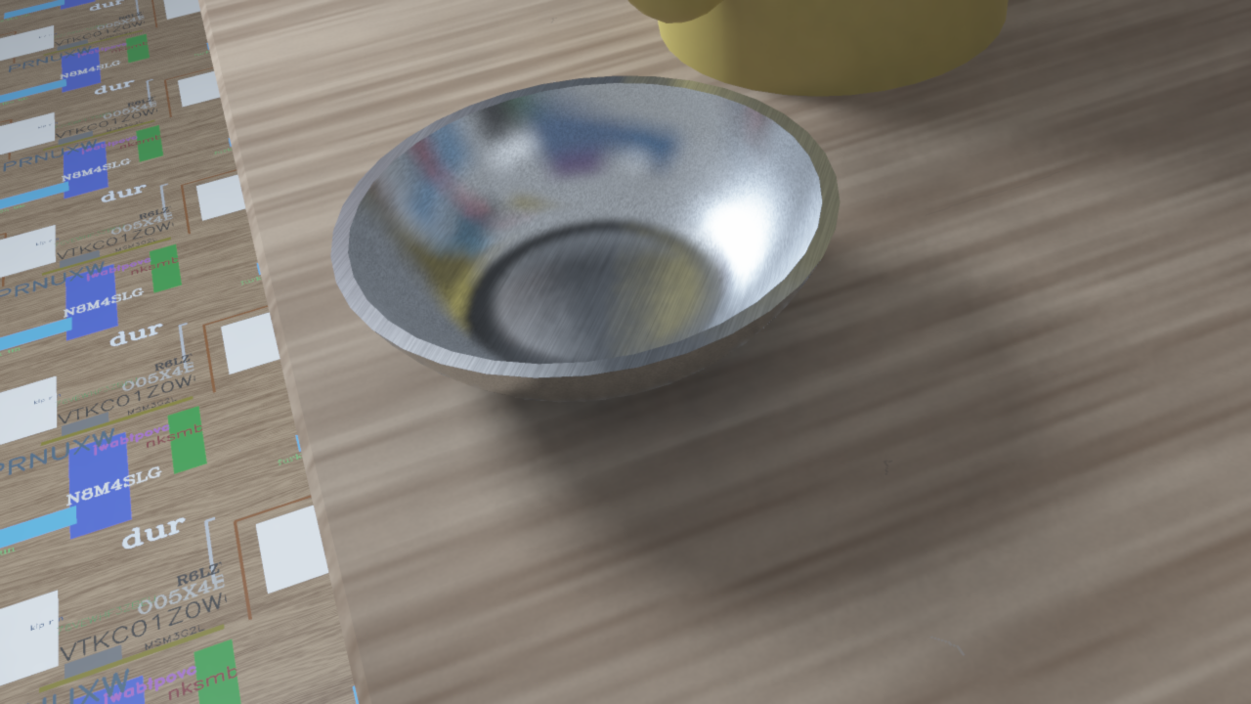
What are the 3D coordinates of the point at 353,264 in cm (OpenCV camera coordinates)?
(-4.7, -1.5, 20.7)

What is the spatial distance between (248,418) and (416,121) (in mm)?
1076

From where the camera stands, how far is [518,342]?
0.713ft

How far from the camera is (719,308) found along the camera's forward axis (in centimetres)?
21.8

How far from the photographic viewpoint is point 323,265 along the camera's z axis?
0.813 ft

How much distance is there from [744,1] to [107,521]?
110.9cm

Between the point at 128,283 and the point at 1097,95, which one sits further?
the point at 128,283

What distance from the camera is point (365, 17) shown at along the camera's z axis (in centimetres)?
33.2

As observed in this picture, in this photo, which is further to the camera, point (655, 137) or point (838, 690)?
point (655, 137)

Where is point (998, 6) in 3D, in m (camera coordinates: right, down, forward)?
(0.087, -0.081, 0.282)

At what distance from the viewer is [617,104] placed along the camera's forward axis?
0.799 feet

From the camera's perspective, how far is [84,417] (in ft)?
4.35

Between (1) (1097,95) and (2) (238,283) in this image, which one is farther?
(2) (238,283)

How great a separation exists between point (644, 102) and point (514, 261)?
4.2 centimetres

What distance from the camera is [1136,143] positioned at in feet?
0.82

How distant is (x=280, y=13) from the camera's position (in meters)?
0.34

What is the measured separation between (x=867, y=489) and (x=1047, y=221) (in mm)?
78
